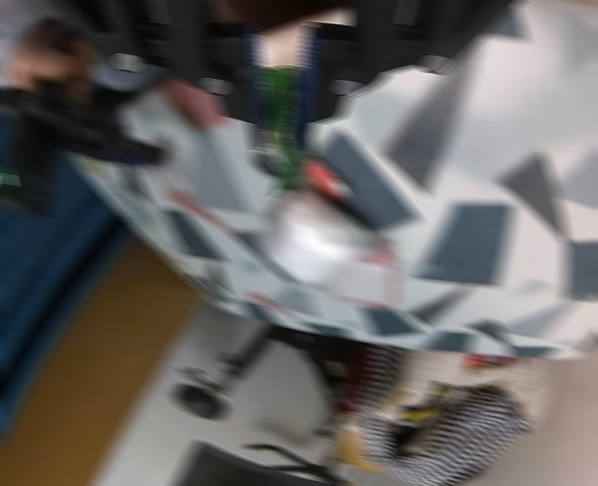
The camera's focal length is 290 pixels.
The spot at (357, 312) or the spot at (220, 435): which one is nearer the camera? the spot at (357, 312)
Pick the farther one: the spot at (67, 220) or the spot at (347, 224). the spot at (67, 220)
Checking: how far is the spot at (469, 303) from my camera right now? 367 mm
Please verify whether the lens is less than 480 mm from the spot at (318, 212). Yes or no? yes
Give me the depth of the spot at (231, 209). 395 mm
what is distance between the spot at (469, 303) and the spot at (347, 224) 240 mm
